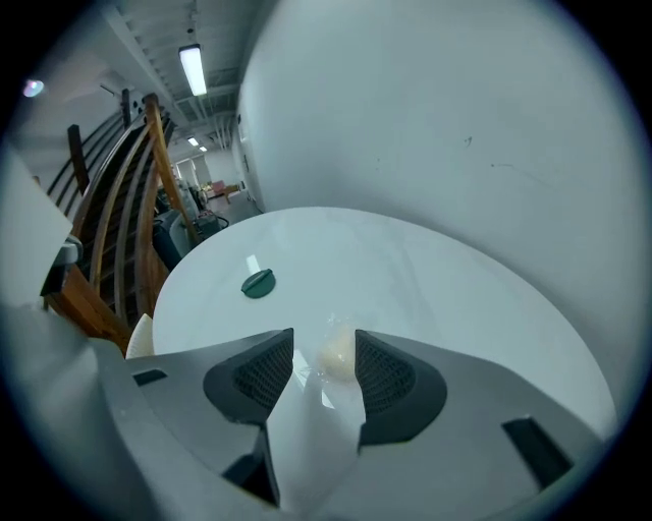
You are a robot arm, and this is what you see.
i need the depth for the surface at column 313, row 229
(in centimetres) Round it.
Answer:
37cm
how much further back is the surface at column 257, row 282 compared to the surface at column 288, row 348
(in centimetres) Round it.
Answer:
12cm
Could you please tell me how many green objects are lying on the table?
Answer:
There is one green object on the table.
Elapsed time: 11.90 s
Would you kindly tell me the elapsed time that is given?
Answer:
11.90 s
Is the white oval table seen at column 439, row 275 more distant from the camera than 30cm?
Answer:
no
Check if the surface at column 245, row 240 is closer to camera than the small cream ball seen at column 334, row 356.
Answer:
no
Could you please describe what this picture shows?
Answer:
A wide-angle view shows a gripper with two dark textured fingertips over a white table beside a plain wall, with a pale rounded item near the fingertips, a small green object on the table, and a wooden railing and ceiling lights in the background.
